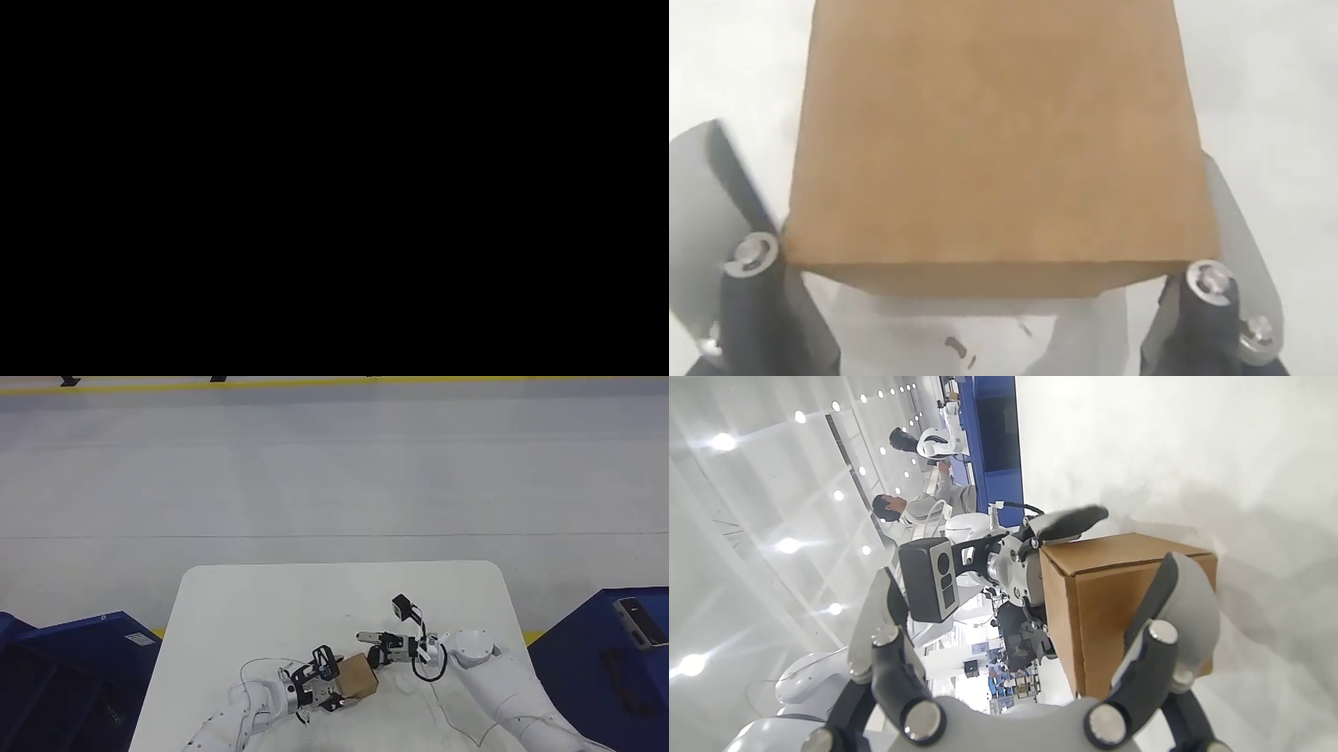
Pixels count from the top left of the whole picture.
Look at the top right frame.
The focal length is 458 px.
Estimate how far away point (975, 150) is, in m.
0.088
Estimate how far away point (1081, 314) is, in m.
0.157
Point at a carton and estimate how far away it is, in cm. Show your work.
Location: (997, 101)
Opposite edges: (803, 103), (1194, 114)
Apparent span = sqrt((1194 - 803)**2 + (114 - 103)**2) = 391 px
True span ~ 8.0 cm
Distance = focal length * true span / apparent span = 458 * 8.0 / 391 = 9.4 cm
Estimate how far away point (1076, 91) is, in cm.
9.3
